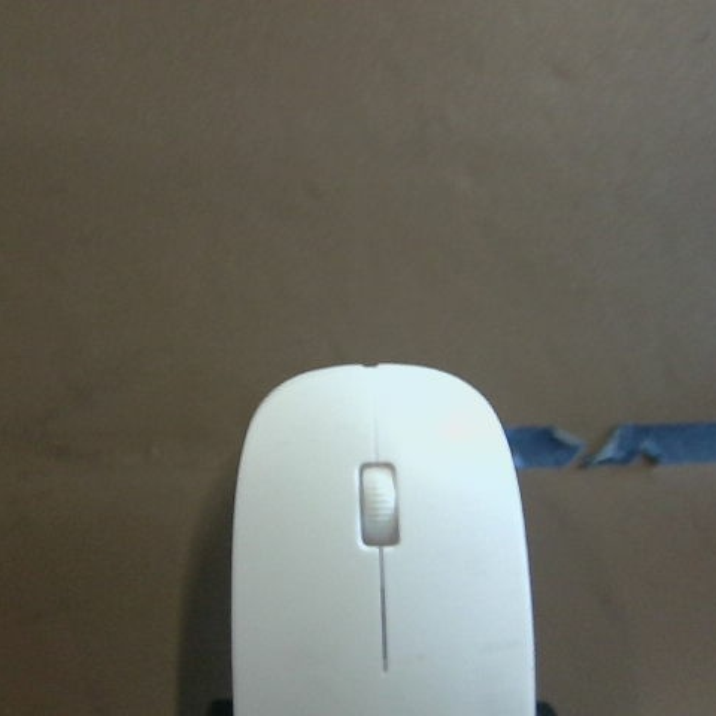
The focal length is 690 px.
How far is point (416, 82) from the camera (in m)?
0.17
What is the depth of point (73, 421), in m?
0.16
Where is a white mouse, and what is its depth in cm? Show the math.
Pixel: (382, 575)
Edges: (233, 539), (524, 539)
Span in the image = 524 - 233 = 291 px
True span ≈ 4.8 cm
Depth = focal length * true span / span in the image = 690 * 4.8 / 291 = 11.4 cm
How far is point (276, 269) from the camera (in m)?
0.17
